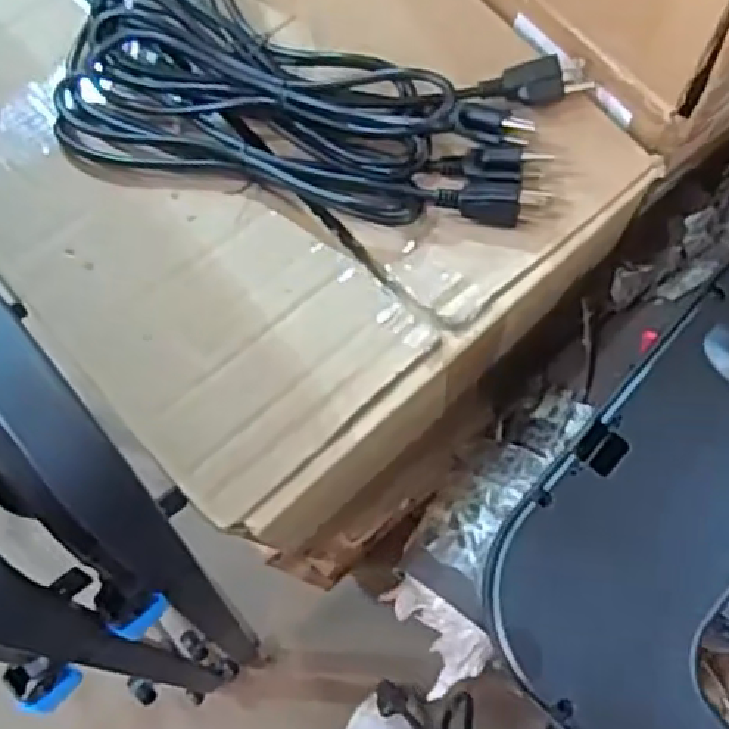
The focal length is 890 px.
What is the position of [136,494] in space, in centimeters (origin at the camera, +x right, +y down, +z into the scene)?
(-11.0, 6.2, 44.0)

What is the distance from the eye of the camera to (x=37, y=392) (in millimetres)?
379

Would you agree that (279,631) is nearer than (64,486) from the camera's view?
No

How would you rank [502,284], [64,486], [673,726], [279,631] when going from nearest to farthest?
[64,486], [673,726], [502,284], [279,631]

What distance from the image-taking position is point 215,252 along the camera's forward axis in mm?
549

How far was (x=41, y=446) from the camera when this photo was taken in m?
0.381

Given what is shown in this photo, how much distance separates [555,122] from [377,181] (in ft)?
0.379

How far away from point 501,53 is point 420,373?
220mm

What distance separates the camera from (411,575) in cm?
55.2

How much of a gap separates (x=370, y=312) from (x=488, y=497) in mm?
134

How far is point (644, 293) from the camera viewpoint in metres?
0.571

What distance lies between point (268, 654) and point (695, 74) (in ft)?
3.529

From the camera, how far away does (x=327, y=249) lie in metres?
0.548

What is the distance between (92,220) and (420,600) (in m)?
0.306

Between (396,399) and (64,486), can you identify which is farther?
(396,399)

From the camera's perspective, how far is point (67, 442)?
0.392 meters

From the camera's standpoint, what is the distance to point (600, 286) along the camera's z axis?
602 mm

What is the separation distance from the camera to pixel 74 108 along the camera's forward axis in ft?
1.844

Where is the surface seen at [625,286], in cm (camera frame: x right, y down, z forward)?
(16.8, -5.0, 57.0)

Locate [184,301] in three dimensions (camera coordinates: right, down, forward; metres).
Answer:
(-0.107, -0.038, 0.536)

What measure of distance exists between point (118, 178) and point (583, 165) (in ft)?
0.944

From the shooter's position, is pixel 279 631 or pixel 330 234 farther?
pixel 279 631

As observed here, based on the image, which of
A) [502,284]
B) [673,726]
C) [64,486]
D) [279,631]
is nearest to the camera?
[64,486]
